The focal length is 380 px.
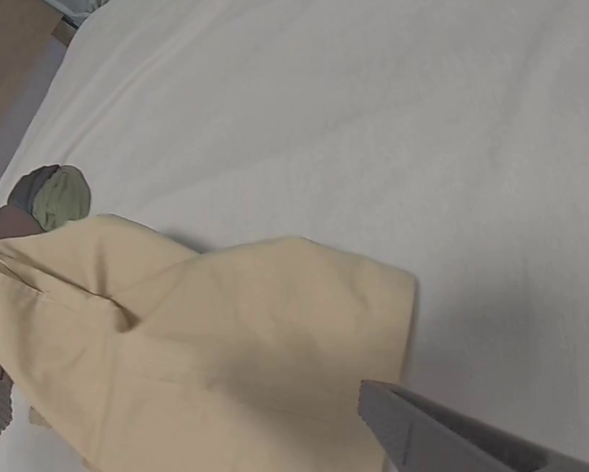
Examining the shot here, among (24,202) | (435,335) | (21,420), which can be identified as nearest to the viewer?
(435,335)

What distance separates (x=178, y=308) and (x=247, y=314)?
39mm

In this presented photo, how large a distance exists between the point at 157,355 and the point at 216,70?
0.394m

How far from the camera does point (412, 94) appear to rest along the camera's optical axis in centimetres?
29.1

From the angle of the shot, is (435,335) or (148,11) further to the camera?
(148,11)

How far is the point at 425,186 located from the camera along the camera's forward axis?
25.7cm

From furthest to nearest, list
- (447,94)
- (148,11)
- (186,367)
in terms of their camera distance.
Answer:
(148,11)
(447,94)
(186,367)

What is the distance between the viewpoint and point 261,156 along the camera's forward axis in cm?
34.9

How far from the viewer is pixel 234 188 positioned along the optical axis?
0.349m

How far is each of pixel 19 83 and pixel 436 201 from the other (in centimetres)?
126.0

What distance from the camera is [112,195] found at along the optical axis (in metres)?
0.464

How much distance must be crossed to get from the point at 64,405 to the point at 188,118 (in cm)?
35.4

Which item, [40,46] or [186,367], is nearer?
[186,367]

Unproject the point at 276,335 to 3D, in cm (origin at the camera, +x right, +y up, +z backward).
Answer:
(-0.9, -5.3, -20.5)

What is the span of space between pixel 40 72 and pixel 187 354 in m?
1.293

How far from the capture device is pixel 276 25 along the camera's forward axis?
0.434m

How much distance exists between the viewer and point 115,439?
208 millimetres

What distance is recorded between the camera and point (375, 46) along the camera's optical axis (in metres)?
0.333

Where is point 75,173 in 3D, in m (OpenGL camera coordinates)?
(-0.355, 0.099, -0.539)

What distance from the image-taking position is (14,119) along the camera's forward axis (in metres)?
0.914

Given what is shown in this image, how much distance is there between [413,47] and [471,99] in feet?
0.273

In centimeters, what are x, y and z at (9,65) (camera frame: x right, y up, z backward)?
(-89.0, 54.9, -89.6)

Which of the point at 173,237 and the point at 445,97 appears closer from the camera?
the point at 445,97
